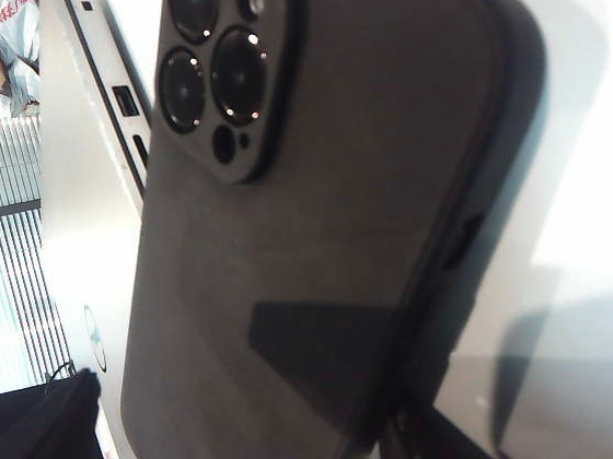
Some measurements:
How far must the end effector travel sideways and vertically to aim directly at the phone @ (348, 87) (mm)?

17 mm right, 58 mm up.

